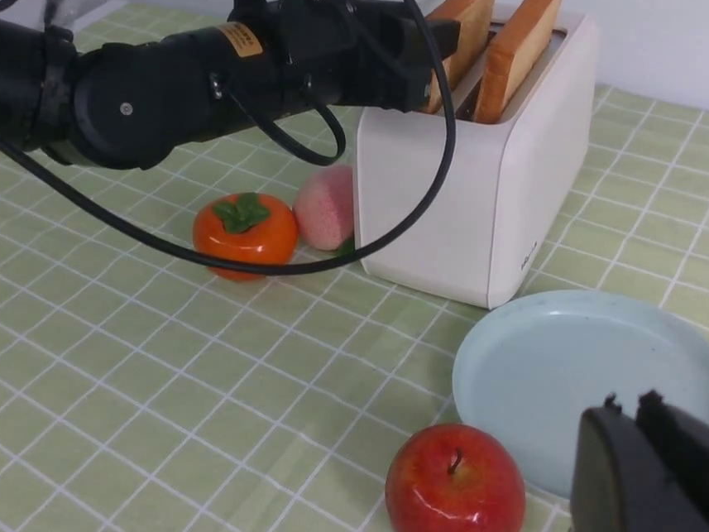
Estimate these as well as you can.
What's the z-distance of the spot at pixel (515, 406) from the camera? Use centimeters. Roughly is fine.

53

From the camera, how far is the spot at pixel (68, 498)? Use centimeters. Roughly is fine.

51

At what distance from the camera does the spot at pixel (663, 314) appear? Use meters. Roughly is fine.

0.57

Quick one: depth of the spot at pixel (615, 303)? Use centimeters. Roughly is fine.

58

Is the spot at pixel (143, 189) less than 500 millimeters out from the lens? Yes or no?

no

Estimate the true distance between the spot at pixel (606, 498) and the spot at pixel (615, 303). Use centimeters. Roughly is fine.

52

